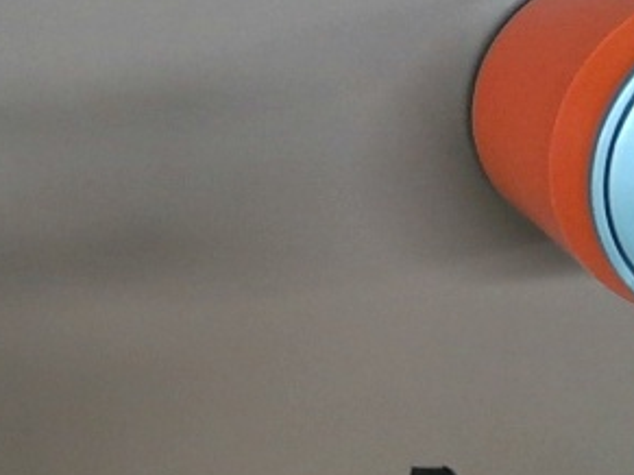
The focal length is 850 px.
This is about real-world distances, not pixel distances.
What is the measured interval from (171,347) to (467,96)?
28.9cm

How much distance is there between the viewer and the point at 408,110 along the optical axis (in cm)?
60.3

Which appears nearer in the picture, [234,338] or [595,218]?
[595,218]

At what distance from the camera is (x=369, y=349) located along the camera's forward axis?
65.9 cm

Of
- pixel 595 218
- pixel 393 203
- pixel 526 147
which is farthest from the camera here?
pixel 393 203

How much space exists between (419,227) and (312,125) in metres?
0.110

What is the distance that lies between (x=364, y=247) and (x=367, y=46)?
147 mm

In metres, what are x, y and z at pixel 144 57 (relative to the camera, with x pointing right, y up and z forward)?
(-0.122, 0.127, 0.580)

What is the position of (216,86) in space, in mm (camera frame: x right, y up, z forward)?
(-71, 108, 590)

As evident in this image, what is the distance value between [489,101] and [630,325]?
219 mm

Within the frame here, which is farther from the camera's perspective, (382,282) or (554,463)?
(554,463)

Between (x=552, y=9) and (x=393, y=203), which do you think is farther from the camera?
(x=393, y=203)

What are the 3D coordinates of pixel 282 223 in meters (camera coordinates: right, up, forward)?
(-0.027, 0.011, 0.624)

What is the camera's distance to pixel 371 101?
1.966 ft

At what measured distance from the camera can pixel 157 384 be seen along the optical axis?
2.168ft

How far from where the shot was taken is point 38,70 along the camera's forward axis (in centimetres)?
57.9

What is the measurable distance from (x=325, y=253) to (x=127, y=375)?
0.602ft

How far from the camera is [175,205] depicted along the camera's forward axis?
0.616 m

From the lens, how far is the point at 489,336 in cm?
66.1

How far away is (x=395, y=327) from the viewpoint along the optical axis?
2.149 feet

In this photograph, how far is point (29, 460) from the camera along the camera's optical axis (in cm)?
67.7

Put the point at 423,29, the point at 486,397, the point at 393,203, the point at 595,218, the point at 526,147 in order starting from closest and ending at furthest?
the point at 595,218
the point at 526,147
the point at 423,29
the point at 393,203
the point at 486,397

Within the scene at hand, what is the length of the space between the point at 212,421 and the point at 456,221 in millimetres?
246
